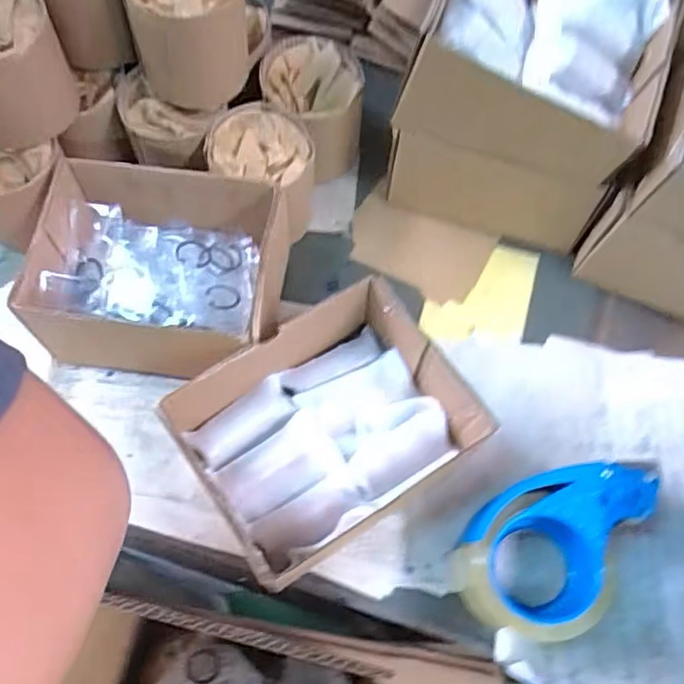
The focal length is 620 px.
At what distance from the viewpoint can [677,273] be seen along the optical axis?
545mm

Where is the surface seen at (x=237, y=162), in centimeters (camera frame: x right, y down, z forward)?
(-8.9, -14.7, 54.7)

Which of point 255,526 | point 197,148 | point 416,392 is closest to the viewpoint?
point 255,526

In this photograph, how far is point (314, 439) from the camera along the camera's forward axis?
49.0cm

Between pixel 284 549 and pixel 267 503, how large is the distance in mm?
39

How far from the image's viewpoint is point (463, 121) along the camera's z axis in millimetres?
528

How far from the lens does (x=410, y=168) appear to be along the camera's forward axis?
22.85 inches

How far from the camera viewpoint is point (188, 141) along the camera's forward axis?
1.849 feet

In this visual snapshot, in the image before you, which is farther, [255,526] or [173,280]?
[173,280]

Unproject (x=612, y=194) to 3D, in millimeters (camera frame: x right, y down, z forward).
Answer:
(220, -117, 539)

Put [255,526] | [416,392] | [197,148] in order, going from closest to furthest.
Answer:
[255,526] < [416,392] < [197,148]

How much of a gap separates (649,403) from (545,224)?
0.18 meters

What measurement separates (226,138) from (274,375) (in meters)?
0.22

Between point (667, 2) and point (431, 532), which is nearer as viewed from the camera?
point (431, 532)

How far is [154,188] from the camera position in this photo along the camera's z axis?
1.701ft

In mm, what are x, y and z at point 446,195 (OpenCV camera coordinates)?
(94, -129, 595)

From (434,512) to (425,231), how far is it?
272mm

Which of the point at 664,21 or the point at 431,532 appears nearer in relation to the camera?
the point at 431,532

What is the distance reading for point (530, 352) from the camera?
564 mm

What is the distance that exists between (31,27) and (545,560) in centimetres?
56.4

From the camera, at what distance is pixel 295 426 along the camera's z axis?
492mm

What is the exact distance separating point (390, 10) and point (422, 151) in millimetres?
183

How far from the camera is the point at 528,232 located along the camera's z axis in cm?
59.8
